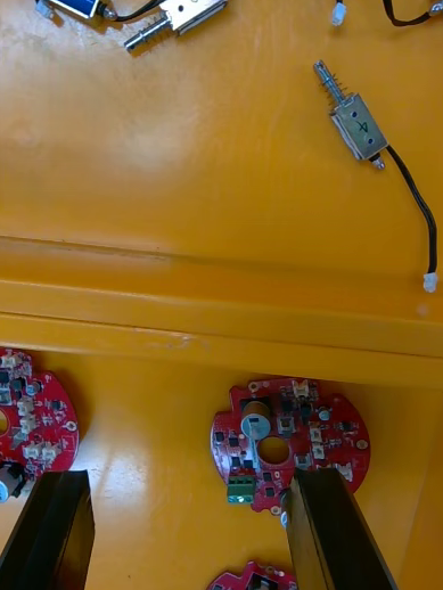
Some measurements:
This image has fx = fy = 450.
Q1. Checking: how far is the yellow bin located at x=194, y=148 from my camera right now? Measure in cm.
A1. 23.0 centimeters, roughly.

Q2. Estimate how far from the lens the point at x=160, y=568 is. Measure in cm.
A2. Roughly 30.2 centimeters from the viewpoint.

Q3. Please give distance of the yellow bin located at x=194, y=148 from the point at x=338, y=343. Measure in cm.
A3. Looks like 12.1 centimeters.

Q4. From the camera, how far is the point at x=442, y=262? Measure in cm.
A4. About 25.0 centimeters from the camera.

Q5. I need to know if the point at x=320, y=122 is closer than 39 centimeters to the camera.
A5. yes

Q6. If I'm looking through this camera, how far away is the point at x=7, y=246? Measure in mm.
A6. Its depth is about 227 millimeters.

